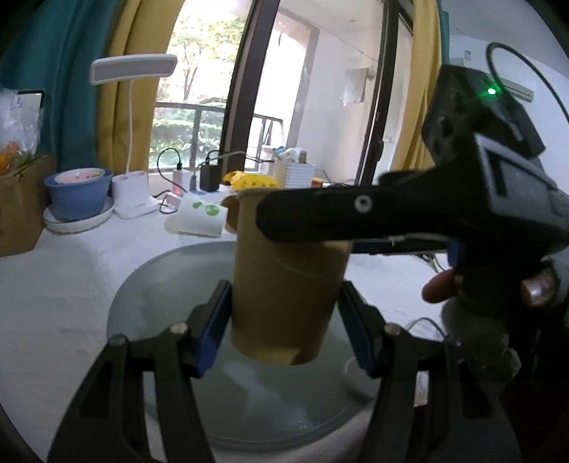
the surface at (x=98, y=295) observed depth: 0.18 m
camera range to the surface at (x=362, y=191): 0.06 m
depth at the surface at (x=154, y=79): 0.33 m
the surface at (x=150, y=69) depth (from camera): 0.23 m
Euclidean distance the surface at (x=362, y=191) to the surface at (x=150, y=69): 0.39 m
